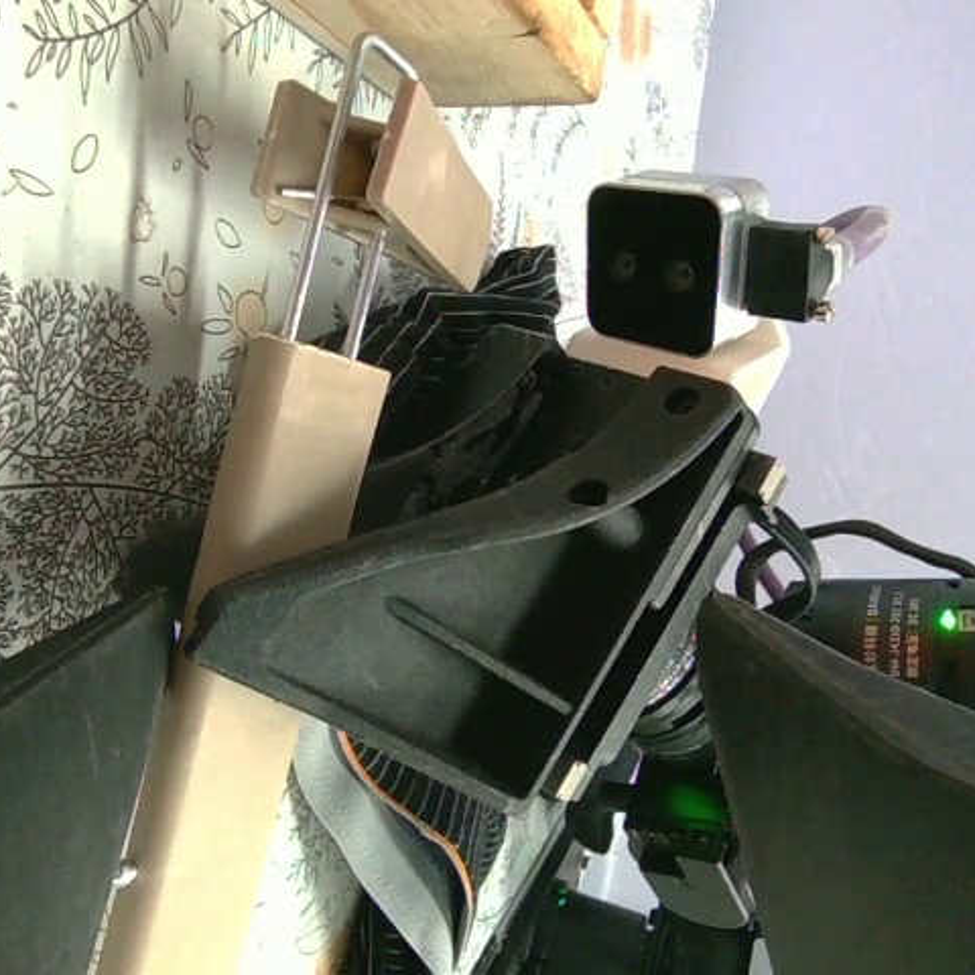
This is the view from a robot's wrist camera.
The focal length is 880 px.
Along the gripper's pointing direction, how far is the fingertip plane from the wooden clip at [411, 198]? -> About 5.3 cm
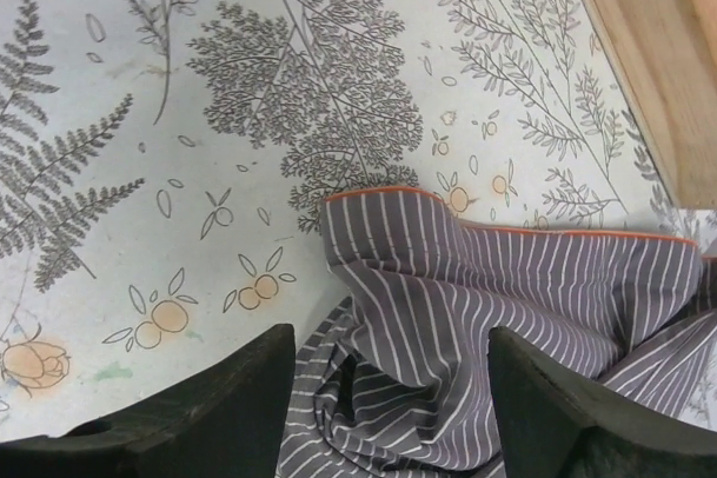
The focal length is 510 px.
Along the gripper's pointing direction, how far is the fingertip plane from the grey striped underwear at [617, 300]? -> About 8.3 cm
